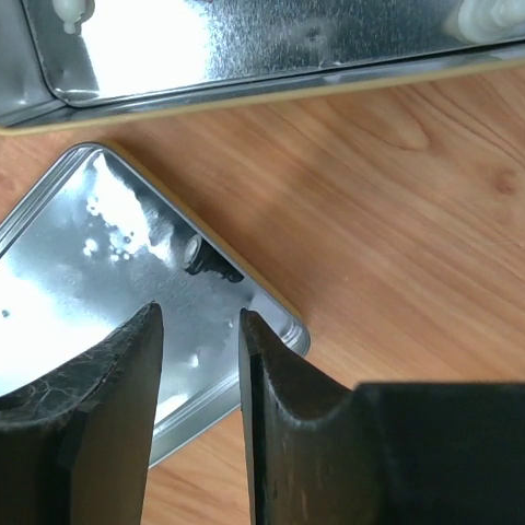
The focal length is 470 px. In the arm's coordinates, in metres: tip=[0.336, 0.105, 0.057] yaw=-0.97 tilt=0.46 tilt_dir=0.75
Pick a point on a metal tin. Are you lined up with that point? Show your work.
Metal tin: pixel (97, 248)
Going straight down, the gripper lands at: (210, 265)
Gap right in the image ~ -0.045 m
Gap up in the image ~ 0.005 m
Image right, in the arm's axes = (cos(yaw), sin(yaw)) = (cos(-0.97), sin(-0.97)) = (0.565, -0.825)
Image up, in the arm's axes = (-sin(yaw), cos(yaw)) = (0.825, 0.565)
Move = gap right * image right + gap up * image up = -0.045 * (0.565, -0.825) + 0.005 * (0.825, 0.565) = (-0.021, 0.040) m
New position = tip + move = (0.336, 0.105) + (-0.021, 0.040) = (0.315, 0.145) m
Length of the move = sqrt((-0.021)**2 + 0.040**2) = 0.045 m
Lined up (within 0.02 m)? 0.045 >= 0.02, so no
